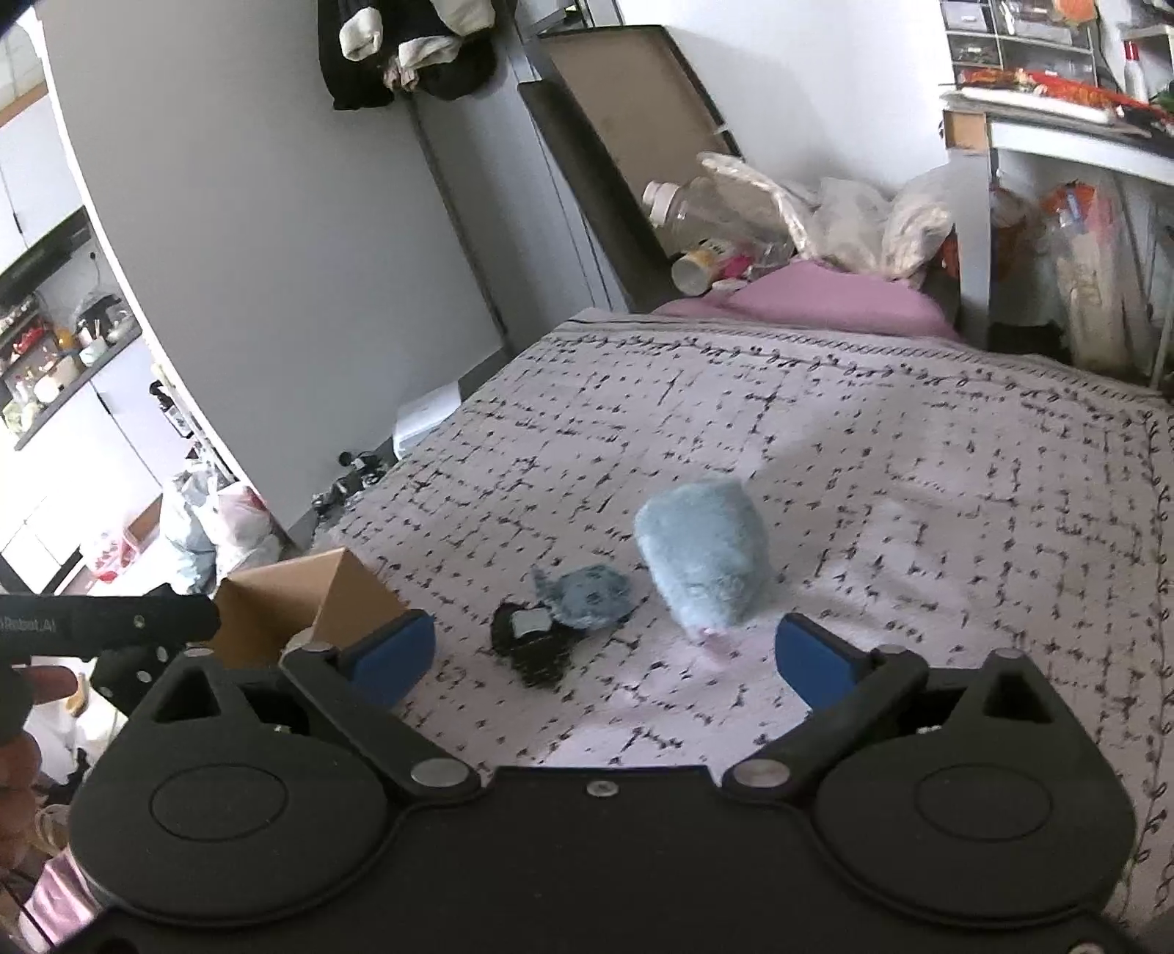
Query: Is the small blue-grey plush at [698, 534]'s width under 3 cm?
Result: no
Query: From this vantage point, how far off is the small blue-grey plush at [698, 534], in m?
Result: about 0.288 m
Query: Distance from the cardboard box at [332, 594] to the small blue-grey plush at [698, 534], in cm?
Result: about 22.5 cm
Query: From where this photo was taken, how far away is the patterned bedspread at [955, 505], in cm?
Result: about 31.0 cm
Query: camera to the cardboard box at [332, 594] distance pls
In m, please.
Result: about 0.309 m
